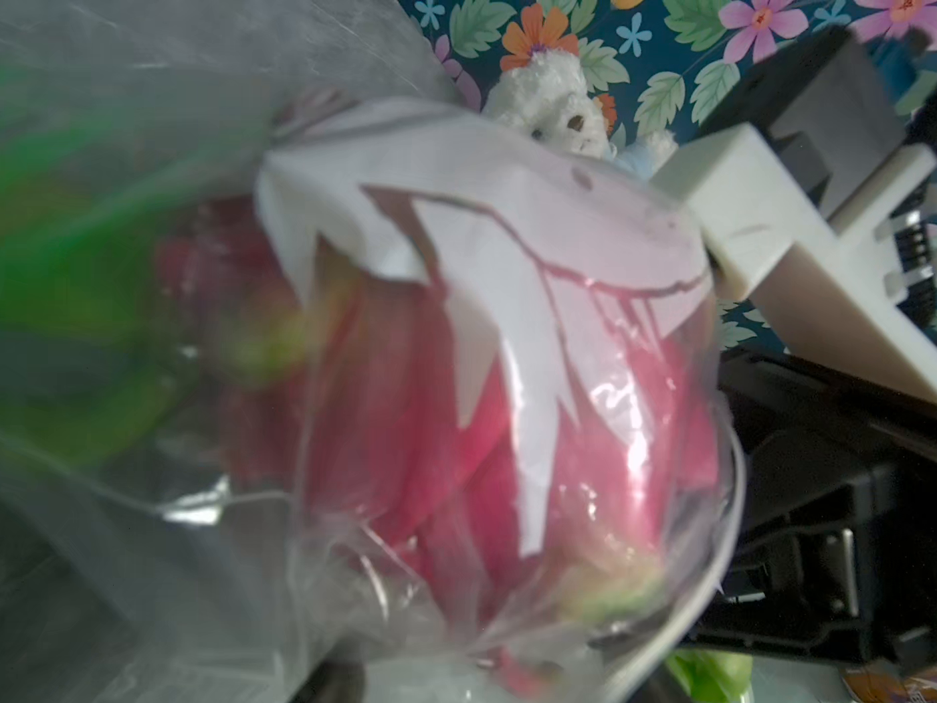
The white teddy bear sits 439 millimetres from the gripper's fingertips.
